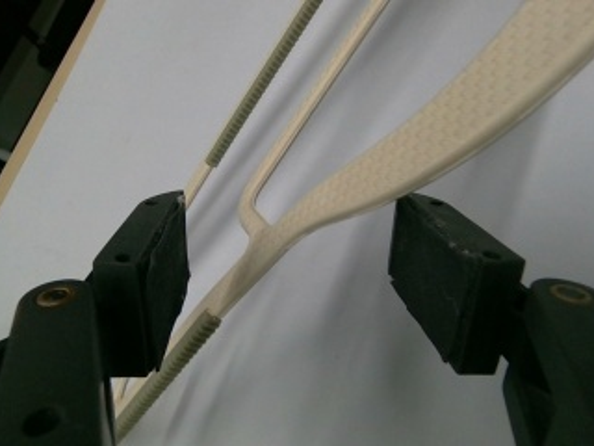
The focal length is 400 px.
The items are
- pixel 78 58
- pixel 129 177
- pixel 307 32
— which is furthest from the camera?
pixel 78 58

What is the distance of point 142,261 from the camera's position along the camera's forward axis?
0.244 feet

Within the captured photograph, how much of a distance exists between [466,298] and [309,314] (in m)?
0.08

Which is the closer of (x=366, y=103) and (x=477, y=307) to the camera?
(x=477, y=307)

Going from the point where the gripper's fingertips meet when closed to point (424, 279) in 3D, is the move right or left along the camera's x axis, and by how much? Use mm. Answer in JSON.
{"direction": "right", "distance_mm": 32}

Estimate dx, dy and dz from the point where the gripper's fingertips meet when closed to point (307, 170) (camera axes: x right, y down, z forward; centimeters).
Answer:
(0.8, -1.8, 6.8)

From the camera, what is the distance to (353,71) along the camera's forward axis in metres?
0.18

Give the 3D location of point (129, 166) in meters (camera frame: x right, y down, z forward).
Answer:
(-0.107, -0.036, 0.249)

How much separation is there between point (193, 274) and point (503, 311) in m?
0.14

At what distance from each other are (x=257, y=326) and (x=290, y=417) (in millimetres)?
36

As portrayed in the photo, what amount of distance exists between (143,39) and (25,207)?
16.6cm

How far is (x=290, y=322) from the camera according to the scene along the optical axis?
0.508 ft

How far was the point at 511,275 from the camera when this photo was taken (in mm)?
75

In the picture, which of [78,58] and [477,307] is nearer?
[477,307]

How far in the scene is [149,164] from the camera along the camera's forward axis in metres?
0.24

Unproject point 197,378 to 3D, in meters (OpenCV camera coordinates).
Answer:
(-0.042, 0.066, 0.168)

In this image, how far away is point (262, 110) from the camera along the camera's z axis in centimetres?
20.3

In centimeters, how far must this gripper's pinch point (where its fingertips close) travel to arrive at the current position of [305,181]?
6.9

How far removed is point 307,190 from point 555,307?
11.4cm

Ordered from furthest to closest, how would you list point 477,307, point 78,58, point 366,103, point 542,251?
point 78,58 > point 366,103 > point 542,251 > point 477,307

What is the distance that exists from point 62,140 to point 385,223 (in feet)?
0.95

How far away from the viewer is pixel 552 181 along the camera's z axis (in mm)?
131

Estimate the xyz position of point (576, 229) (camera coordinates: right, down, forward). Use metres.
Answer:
(0.081, 0.002, 0.124)

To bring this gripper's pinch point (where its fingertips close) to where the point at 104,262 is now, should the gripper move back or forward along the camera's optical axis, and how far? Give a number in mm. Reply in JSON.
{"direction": "back", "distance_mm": 37}

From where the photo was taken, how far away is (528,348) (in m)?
0.07

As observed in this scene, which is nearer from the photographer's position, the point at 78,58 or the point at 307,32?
the point at 307,32

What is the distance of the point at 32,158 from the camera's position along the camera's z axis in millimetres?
338
